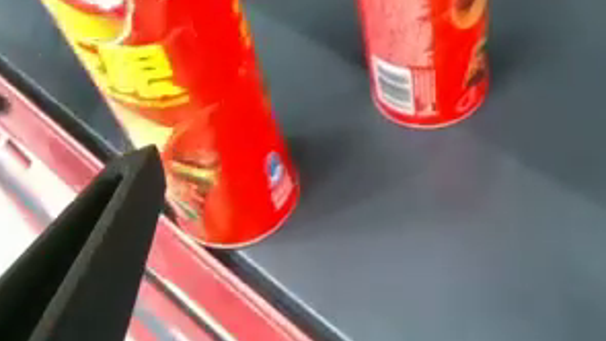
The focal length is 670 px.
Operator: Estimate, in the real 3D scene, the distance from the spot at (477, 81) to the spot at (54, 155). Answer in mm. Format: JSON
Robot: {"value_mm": 262}
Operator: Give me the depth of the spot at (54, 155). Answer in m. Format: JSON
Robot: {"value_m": 0.437}
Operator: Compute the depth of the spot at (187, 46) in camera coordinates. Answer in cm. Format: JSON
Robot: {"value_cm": 23.3}
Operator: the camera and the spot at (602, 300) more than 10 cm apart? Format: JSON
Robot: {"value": true}
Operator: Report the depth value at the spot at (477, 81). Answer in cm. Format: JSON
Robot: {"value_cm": 35.6}
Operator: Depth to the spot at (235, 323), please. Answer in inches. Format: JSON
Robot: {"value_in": 13.6}
